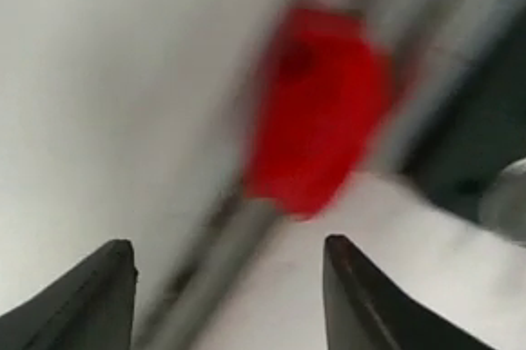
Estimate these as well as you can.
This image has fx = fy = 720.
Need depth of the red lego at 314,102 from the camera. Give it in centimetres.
About 17.0 centimetres.
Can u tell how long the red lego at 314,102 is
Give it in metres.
Roughly 0.050 metres at its longest.
